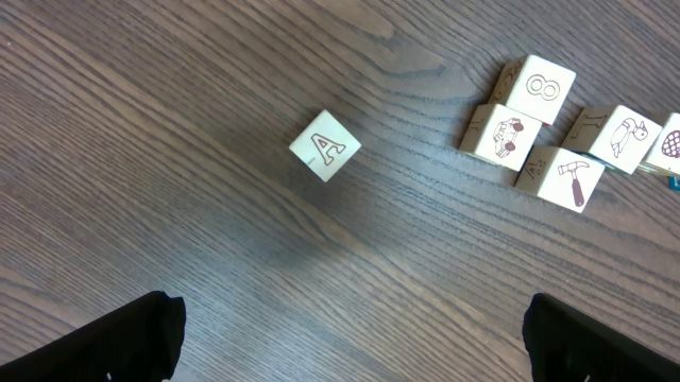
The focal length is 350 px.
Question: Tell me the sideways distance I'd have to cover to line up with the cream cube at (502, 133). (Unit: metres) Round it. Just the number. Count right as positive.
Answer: +0.09

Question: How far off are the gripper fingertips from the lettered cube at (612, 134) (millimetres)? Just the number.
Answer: 195

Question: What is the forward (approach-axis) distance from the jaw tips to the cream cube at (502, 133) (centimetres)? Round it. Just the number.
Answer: 12

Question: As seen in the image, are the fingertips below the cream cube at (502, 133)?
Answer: yes

